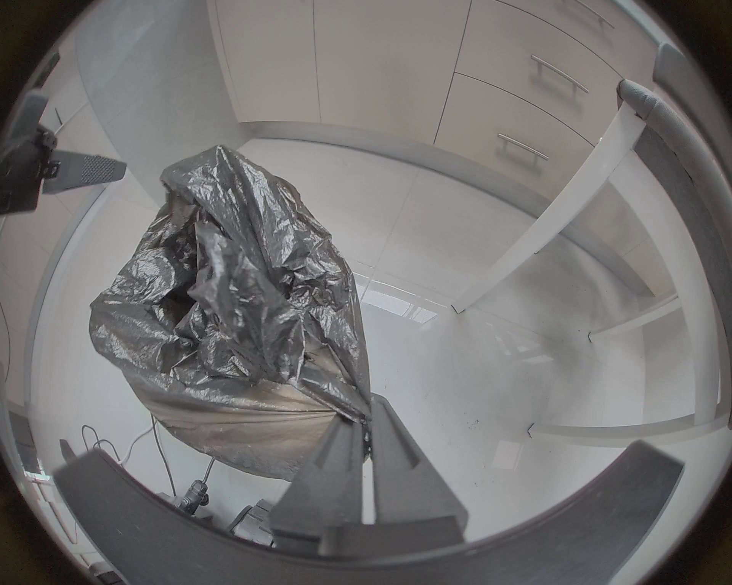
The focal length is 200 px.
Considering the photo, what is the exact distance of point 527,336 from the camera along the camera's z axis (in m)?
0.38

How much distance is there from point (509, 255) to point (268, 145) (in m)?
0.92

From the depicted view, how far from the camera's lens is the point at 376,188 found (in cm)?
54.3

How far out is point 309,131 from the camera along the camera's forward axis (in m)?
0.62

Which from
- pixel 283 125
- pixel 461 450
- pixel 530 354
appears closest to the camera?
pixel 461 450

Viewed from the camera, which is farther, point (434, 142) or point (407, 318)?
point (434, 142)

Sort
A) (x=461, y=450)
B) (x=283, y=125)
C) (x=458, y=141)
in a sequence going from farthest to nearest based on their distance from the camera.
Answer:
(x=283, y=125), (x=458, y=141), (x=461, y=450)

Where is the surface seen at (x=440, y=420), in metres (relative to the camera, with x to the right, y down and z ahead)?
(0.137, 0.234, 0.313)

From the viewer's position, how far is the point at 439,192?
0.56 metres

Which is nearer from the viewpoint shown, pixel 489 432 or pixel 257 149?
pixel 489 432

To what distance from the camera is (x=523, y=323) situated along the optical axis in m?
0.40

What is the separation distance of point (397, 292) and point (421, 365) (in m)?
0.16

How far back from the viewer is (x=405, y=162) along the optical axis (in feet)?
2.02

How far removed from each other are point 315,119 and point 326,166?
173 millimetres

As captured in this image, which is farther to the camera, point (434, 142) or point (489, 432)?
point (434, 142)

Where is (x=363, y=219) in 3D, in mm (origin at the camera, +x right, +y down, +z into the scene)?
(-5, -191, 490)

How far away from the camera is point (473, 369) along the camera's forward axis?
353 mm

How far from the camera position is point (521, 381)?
1.123ft

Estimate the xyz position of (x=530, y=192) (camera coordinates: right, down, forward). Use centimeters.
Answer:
(54.8, -33.7, 49.5)

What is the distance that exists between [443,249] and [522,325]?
27.1 cm

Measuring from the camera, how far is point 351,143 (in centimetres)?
62.3

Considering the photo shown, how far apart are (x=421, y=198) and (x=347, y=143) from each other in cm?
37.7

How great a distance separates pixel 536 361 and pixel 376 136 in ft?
2.66
